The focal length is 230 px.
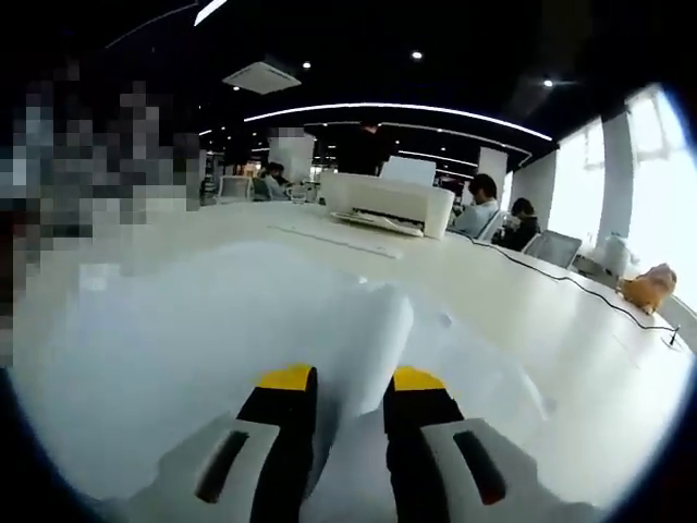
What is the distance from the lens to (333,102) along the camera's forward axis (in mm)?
3584

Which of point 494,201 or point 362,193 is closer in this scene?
point 362,193

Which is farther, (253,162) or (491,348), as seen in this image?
(253,162)

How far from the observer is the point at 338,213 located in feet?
2.491

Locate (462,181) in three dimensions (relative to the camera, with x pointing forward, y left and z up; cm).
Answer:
(517.7, -293.9, 218.0)

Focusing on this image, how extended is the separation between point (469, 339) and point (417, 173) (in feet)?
2.745

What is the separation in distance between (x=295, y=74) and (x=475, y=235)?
3.186 metres

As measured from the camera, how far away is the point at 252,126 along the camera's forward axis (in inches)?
187.83

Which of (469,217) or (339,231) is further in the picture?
(469,217)

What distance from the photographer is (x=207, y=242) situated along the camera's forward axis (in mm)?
328

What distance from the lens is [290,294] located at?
20.8cm

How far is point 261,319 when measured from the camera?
0.531 ft

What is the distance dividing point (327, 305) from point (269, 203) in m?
0.884

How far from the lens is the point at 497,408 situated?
0.314ft

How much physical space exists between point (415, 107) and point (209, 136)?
4.708 m

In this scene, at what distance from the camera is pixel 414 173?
865 mm

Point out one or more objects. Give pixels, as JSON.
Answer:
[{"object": "raised paper sheet", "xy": [365, 360]}]

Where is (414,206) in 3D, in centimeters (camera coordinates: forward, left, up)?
(62.9, -18.7, 16.9)
